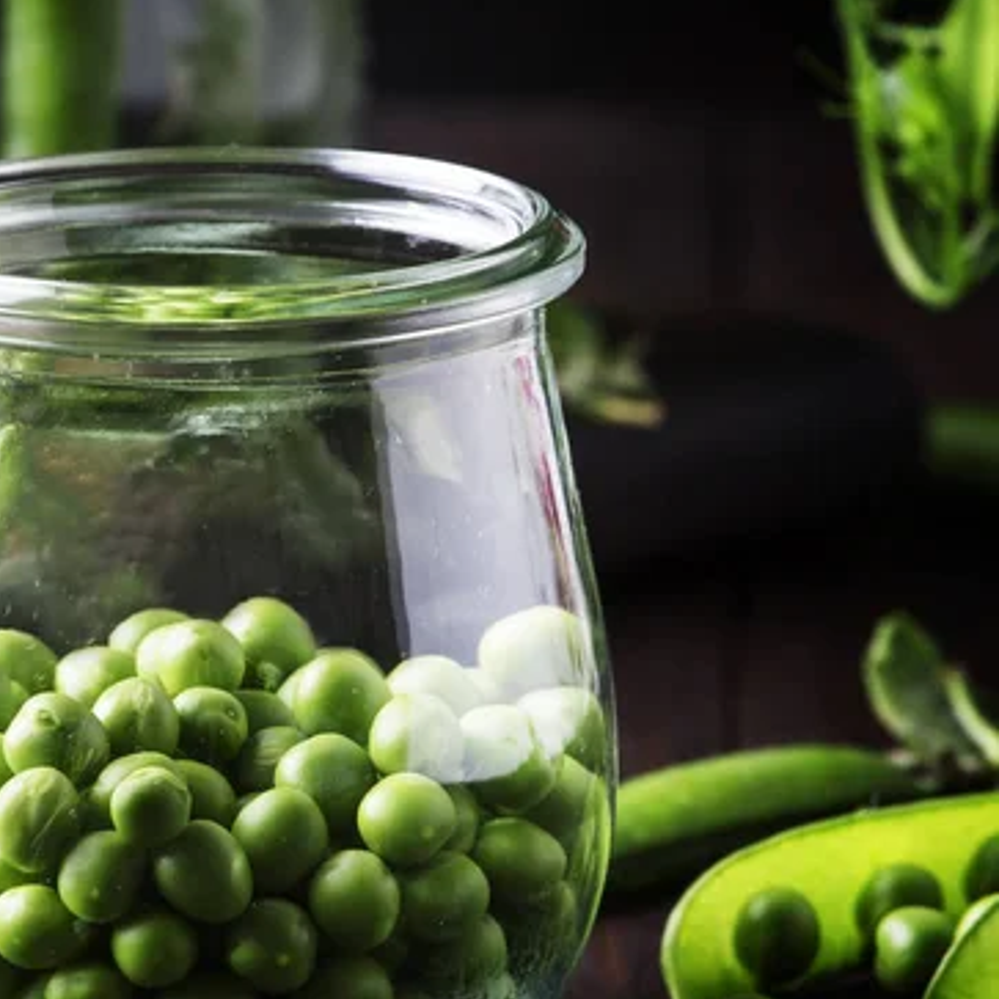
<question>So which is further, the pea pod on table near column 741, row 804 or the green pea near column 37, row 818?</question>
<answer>pea pod on table</answer>
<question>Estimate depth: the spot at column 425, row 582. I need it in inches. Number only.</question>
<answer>14.2</answer>
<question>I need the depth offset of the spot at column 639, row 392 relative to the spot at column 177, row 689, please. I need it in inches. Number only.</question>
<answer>7.2</answer>
